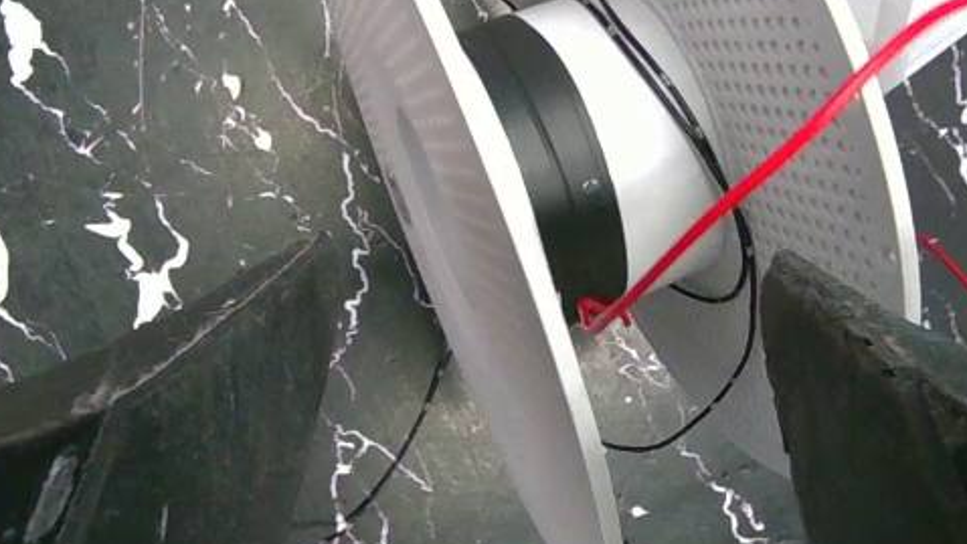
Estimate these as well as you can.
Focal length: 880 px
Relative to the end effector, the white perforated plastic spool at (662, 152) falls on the right.
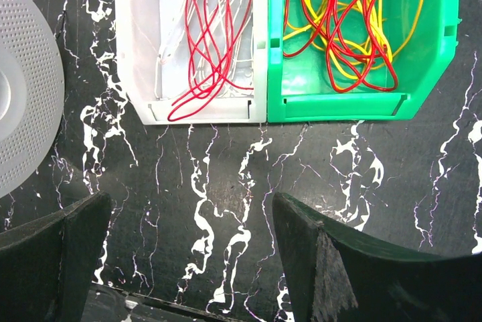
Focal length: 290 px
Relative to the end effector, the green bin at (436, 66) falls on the right.
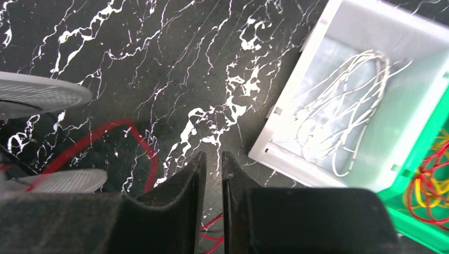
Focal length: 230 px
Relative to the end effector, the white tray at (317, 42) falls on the right.
